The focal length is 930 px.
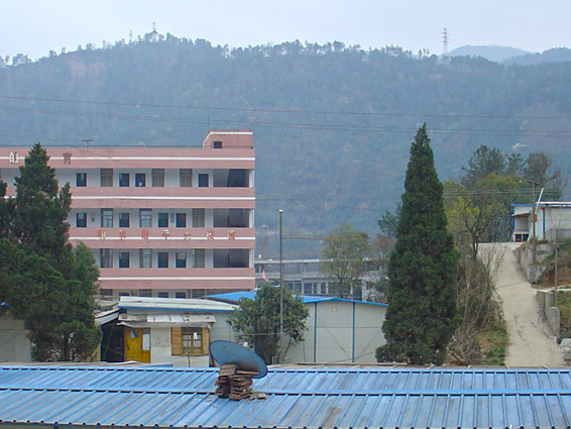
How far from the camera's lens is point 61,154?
6394 cm

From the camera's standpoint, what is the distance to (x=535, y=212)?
58.0 meters

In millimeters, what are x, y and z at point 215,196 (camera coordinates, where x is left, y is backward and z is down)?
(4730, -62796, -1166)

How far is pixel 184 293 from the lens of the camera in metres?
61.7

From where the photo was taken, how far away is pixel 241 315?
41.6 m

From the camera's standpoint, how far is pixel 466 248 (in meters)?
46.0

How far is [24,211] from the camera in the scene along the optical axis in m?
34.1

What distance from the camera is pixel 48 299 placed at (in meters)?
32.2

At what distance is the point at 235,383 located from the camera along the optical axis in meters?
16.4

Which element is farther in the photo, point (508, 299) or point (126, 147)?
point (126, 147)

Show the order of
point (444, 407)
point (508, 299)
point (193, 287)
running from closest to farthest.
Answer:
point (444, 407), point (508, 299), point (193, 287)

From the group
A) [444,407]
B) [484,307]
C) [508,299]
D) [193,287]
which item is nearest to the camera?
[444,407]

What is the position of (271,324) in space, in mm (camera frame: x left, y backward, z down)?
(611, -41066, 4895)

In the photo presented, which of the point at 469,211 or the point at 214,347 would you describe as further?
the point at 469,211

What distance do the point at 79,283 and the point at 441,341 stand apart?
13.4 m

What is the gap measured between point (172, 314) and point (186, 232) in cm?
1782

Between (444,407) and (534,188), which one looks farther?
(534,188)

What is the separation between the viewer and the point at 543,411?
15.2 metres

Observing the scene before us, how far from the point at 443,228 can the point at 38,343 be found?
1533 centimetres

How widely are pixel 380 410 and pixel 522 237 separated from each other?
50648 mm

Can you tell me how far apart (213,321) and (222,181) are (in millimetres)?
22504

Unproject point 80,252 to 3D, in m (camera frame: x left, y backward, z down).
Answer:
(9.67, -43.52, 1.82)

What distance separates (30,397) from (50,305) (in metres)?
15.1
